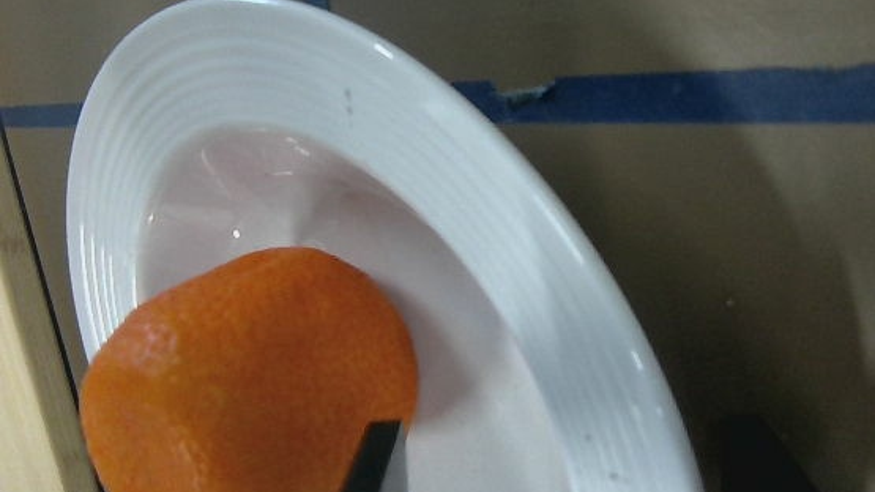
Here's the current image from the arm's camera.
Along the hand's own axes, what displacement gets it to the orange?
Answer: Left: 6.8 centimetres, up: 1.6 centimetres, back: 0.8 centimetres
